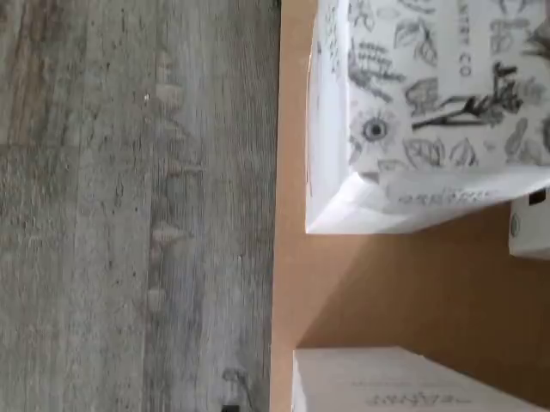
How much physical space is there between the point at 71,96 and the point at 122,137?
0.050 meters

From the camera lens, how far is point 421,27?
0.478ft

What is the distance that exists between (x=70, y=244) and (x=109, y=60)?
0.144m

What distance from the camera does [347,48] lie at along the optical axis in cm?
14.9

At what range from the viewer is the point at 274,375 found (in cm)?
31.1

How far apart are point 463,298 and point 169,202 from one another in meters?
0.218

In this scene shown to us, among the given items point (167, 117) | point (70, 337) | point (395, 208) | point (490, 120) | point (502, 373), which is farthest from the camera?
point (167, 117)

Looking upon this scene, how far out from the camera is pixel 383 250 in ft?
1.053

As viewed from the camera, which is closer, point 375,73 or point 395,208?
point 375,73

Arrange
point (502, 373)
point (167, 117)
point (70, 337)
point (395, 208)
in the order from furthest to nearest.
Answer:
1. point (167, 117)
2. point (70, 337)
3. point (502, 373)
4. point (395, 208)

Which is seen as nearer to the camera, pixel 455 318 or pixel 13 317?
pixel 455 318

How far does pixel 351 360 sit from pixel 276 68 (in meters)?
0.246

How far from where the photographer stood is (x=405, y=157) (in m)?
0.140

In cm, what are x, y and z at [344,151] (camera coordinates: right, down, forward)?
(1.8, -1.9, 15.1)

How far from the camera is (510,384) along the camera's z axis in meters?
0.311

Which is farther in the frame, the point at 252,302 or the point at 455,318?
the point at 252,302

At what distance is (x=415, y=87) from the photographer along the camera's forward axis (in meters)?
0.143

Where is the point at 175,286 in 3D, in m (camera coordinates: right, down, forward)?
(-0.079, 0.052, 0.384)

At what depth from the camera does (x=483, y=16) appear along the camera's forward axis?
0.145 m

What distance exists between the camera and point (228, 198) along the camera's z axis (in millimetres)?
394

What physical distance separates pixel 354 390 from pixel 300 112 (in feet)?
0.664

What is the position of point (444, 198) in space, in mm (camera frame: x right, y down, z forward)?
(51, -5, 163)

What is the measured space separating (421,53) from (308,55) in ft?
0.665
